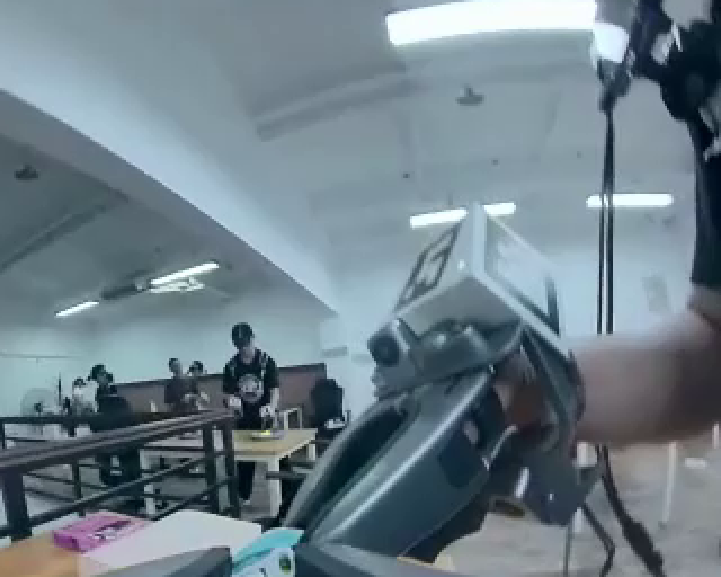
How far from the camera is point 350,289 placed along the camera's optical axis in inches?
210.18

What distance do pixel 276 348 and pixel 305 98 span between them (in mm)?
3609

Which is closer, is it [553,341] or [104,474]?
[553,341]

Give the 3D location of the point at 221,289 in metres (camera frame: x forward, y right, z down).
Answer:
(5.132, -2.150, -0.048)

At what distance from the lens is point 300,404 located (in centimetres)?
518.4

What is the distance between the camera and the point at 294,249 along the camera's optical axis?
3512 millimetres

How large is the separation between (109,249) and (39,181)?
5.582 feet

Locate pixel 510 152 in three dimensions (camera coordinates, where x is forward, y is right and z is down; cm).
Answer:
(415.8, 178.9, -162.9)

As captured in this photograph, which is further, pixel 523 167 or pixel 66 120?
pixel 523 167

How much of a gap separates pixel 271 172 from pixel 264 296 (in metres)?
2.506

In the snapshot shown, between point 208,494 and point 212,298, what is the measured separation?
408.0 centimetres

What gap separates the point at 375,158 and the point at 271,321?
2.850 metres

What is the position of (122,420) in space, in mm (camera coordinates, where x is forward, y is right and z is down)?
(1853, -1639, 874)

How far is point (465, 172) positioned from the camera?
4483 millimetres

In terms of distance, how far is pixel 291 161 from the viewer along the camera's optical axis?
3658 millimetres

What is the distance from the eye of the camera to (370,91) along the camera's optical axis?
115.85 inches

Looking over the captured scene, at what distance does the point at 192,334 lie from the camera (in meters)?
4.907

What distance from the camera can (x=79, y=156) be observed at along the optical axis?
3.603 feet

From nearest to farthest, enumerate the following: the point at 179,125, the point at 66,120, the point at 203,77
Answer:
the point at 66,120, the point at 179,125, the point at 203,77

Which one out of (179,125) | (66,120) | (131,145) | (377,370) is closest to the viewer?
(377,370)

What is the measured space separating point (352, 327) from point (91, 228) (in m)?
3.943

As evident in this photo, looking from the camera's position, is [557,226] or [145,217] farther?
[557,226]

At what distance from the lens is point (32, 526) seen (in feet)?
1.624
